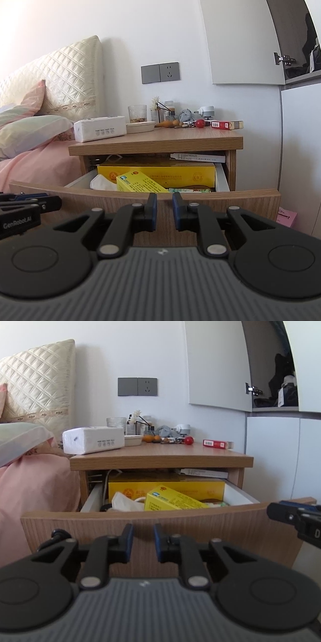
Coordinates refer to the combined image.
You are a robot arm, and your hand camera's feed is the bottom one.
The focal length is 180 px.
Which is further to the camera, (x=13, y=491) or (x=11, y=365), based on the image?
(x=11, y=365)

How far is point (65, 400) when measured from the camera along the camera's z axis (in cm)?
57.3

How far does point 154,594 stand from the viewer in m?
0.053

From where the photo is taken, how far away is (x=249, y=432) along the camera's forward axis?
33.11 inches

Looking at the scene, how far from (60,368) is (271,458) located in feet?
3.089

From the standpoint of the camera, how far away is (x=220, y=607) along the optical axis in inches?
1.81

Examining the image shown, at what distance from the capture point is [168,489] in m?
0.351

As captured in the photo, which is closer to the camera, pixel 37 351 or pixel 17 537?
pixel 17 537

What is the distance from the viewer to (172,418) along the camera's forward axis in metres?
0.784

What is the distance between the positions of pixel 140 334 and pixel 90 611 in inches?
36.79

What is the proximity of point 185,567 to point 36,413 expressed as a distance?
715 millimetres

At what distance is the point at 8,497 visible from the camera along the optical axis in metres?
0.229

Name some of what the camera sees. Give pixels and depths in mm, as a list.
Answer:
- red box [217,443]: 522 mm
- white tissue pack [92,439]: 373 mm
- large yellow box [197,489]: 412 mm
- red ball [188,440]: 591 mm
- smaller yellow box [172,500]: 322 mm

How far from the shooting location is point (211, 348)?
0.688 meters

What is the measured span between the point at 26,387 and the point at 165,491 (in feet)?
2.175

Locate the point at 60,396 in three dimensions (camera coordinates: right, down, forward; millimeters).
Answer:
(-365, -321, 554)

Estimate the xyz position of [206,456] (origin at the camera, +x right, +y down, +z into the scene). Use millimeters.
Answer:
(96, -50, 365)

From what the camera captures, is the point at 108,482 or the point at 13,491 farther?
the point at 108,482
